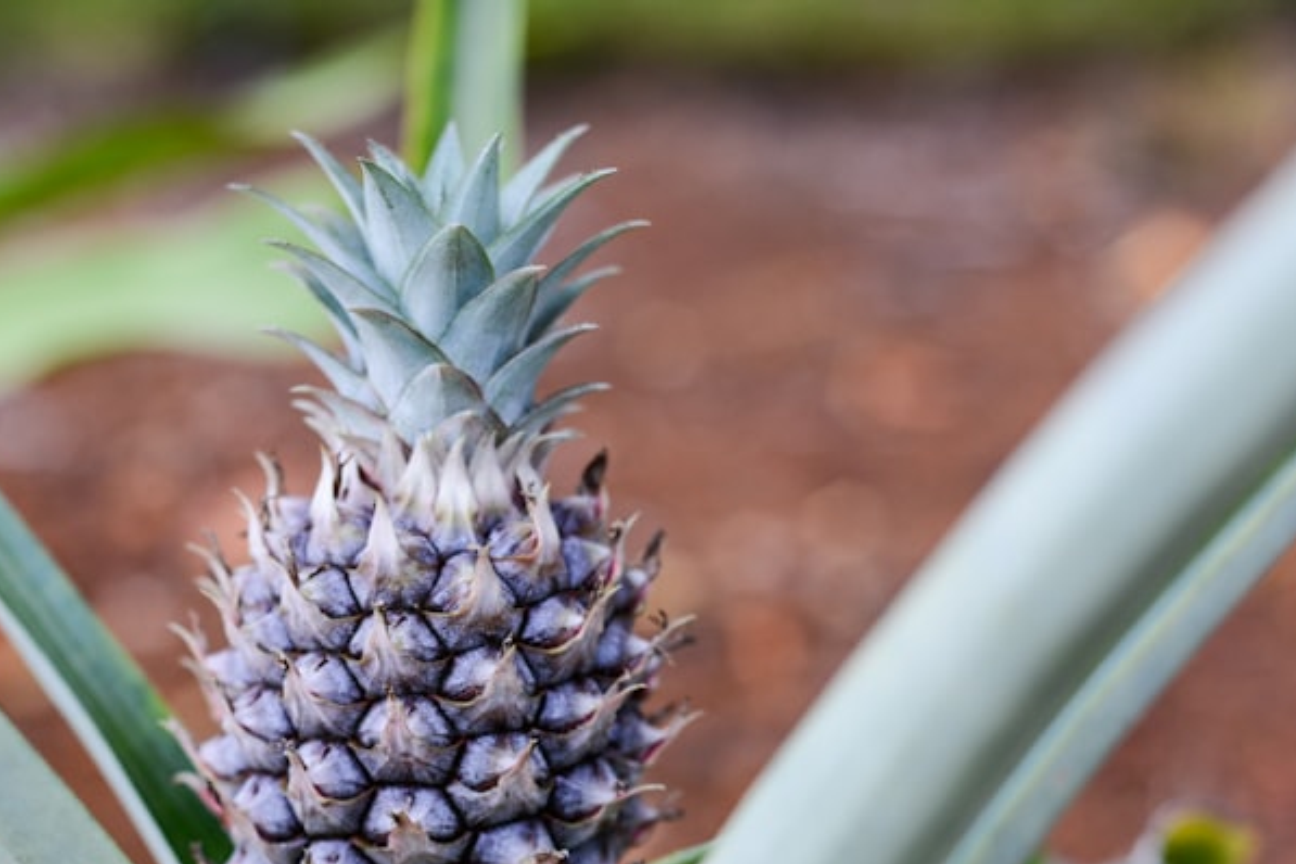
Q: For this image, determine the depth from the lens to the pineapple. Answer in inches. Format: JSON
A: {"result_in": 20.0}
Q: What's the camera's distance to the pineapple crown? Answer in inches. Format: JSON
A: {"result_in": 20.5}
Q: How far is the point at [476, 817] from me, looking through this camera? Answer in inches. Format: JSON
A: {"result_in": 20.3}
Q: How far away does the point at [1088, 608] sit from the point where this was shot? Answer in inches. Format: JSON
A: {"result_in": 14.7}
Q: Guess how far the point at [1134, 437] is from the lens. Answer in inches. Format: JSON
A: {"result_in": 14.4}
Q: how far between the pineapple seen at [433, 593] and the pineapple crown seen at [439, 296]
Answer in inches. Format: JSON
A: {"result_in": 2.4}
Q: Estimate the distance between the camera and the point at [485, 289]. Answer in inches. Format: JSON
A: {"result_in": 20.4}
